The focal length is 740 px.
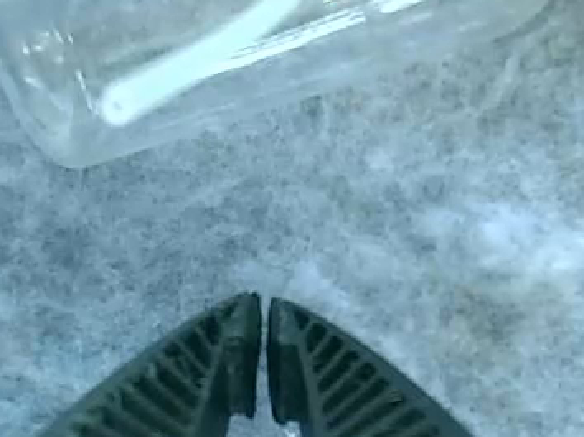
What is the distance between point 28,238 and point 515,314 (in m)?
0.09

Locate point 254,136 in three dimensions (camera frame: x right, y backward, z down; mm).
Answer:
(-7, -142, -16)

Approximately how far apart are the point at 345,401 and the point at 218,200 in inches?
2.03

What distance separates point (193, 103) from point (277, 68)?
0.058 feet

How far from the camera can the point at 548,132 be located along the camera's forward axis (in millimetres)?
136

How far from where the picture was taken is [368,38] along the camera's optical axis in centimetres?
14.2

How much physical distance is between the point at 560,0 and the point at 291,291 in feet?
0.25

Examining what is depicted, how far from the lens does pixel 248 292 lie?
0.14 meters

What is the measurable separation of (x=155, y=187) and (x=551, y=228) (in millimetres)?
74

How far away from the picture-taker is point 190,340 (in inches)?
4.66

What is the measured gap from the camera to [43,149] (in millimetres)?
145

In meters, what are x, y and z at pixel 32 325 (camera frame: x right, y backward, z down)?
(-0.048, -0.141, 0.020)

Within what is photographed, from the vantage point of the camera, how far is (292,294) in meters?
0.14

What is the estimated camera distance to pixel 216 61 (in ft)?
0.46

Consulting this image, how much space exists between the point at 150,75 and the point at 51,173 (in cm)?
2.7

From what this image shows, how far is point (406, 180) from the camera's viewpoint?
0.14 m

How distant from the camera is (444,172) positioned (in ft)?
0.45

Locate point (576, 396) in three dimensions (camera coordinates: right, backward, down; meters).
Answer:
(0.050, -0.131, 0.031)
